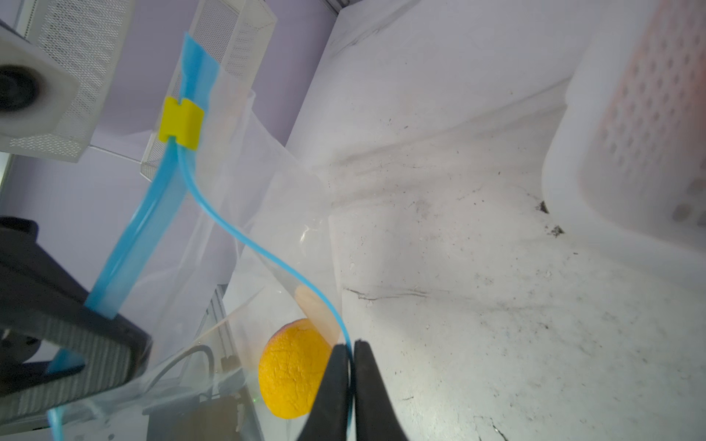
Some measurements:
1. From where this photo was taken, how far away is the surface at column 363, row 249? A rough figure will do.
In this image, the depth of the surface at column 363, row 249 is roughly 33 centimetres.
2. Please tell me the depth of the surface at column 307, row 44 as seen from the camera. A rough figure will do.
The camera's distance to the surface at column 307, row 44 comes out to 57 centimetres.
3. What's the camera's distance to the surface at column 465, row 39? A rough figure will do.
The estimated depth of the surface at column 465, row 39 from the camera is 30 centimetres.
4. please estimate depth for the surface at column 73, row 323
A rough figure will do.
The range from the camera to the surface at column 73, row 323 is 9 centimetres.
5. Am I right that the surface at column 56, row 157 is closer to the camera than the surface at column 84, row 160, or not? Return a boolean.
True
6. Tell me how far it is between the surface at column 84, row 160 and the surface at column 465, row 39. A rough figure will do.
The real-world distance between the surface at column 84, row 160 and the surface at column 465, row 39 is approximately 64 centimetres.
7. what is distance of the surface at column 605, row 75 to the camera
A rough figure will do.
The estimated depth of the surface at column 605, row 75 from the camera is 12 centimetres.
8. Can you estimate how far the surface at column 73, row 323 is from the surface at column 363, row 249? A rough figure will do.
Measured point to point, the surface at column 363, row 249 and the surface at column 73, row 323 are 27 centimetres apart.
